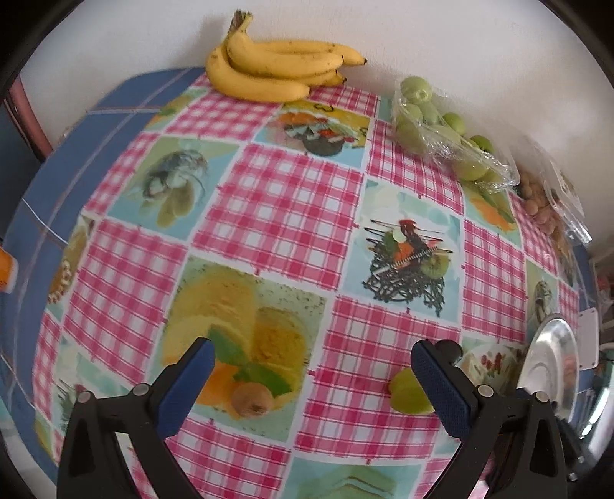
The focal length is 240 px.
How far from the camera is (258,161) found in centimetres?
20.5

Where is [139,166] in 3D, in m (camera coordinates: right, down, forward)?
(-0.190, -0.114, 0.191)

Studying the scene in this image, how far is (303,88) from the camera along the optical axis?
0.745ft

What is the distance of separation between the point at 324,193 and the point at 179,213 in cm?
13.0

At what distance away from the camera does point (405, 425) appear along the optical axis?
0.483 ft

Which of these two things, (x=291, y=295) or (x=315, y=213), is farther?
(x=315, y=213)

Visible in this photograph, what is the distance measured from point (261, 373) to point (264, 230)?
10.9 cm

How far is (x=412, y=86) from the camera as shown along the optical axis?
0.678ft

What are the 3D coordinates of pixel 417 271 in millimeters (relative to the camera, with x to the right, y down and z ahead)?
(92, 1, 190)

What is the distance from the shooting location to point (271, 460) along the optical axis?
0.420ft

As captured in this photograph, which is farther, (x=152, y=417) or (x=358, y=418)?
(x=358, y=418)

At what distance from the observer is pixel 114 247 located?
161 mm

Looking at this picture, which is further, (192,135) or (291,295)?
(192,135)

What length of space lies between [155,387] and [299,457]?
0.408ft

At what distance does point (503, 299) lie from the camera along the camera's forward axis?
0.640 ft

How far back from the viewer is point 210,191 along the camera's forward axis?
0.19 m

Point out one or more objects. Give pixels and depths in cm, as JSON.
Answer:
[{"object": "green fruit", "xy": [409, 392], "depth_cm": 13.1}]
